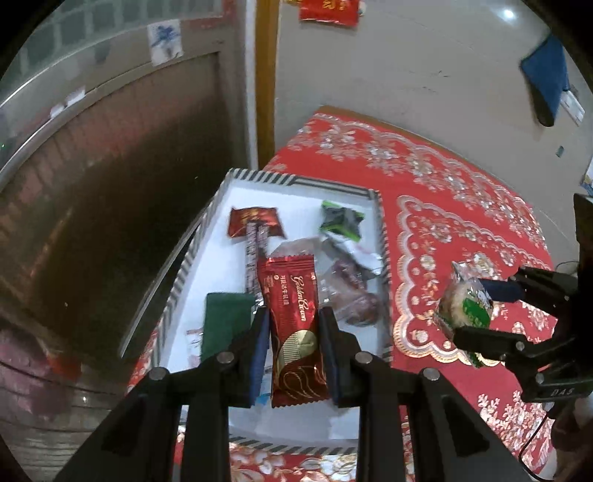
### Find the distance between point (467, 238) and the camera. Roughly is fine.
0.33 meters, roughly.

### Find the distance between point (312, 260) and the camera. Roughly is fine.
0.14 meters, roughly.

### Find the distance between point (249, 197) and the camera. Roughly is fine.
0.33 meters, roughly.

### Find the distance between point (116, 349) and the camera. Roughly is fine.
0.35 meters, roughly.

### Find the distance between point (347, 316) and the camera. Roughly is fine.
0.21 meters, roughly.

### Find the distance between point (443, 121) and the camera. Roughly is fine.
0.49 meters, roughly.

